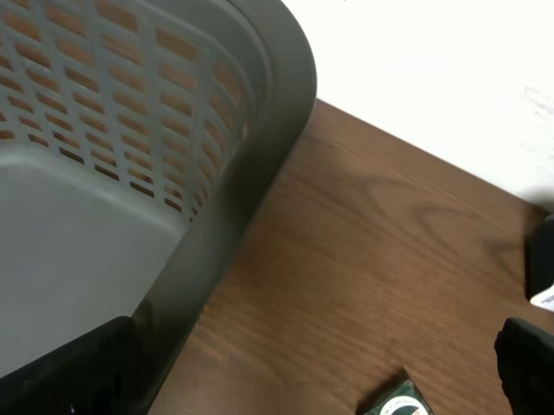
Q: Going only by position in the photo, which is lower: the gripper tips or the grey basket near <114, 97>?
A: The gripper tips.
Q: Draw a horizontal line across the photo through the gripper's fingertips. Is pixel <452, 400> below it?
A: Yes.
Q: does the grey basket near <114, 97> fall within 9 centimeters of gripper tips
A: No.
